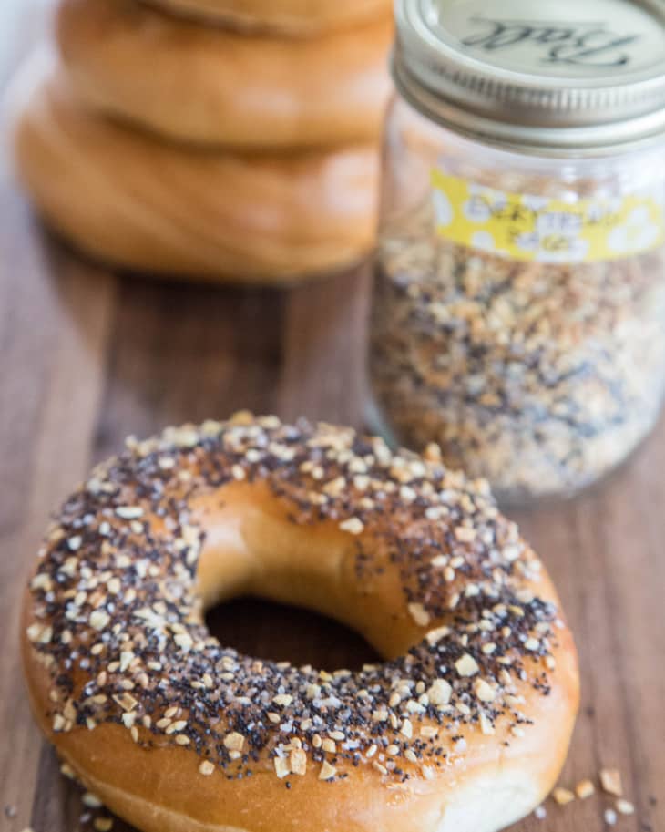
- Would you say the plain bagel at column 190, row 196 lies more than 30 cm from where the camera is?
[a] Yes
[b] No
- a
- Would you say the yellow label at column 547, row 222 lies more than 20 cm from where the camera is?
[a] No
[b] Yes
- b
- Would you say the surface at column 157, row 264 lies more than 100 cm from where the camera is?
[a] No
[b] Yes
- a
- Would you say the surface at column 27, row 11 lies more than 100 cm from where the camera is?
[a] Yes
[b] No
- b
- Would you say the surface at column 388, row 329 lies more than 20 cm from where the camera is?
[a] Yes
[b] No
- a
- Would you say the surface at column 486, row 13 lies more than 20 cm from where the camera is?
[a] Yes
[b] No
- a
